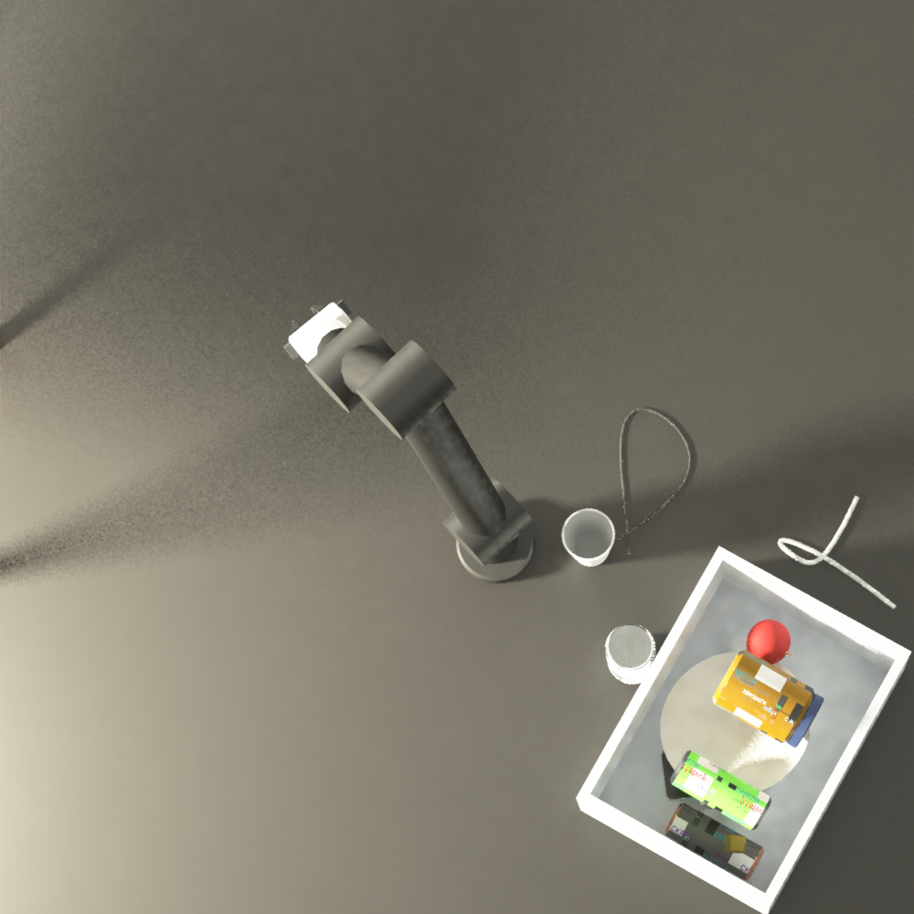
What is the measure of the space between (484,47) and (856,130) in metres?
0.56

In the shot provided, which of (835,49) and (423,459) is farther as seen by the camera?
(835,49)

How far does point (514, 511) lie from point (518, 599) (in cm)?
24.4

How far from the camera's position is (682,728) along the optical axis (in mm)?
4752

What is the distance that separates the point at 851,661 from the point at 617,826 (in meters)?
0.41

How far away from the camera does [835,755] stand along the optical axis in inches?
189.04

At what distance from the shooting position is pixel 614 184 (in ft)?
16.39

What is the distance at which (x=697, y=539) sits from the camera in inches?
192.16

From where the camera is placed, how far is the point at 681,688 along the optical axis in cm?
477.1

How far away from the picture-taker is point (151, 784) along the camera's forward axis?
4868 mm

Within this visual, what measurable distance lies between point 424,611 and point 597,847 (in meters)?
0.42

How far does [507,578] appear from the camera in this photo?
4858 millimetres

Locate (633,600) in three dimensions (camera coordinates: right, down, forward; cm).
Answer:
(25.3, 20.6, 487.0)

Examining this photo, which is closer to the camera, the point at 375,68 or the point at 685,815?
the point at 685,815

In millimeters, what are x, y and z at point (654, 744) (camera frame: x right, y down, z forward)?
(280, 407, 4824)

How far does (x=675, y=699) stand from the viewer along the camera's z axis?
476.7cm
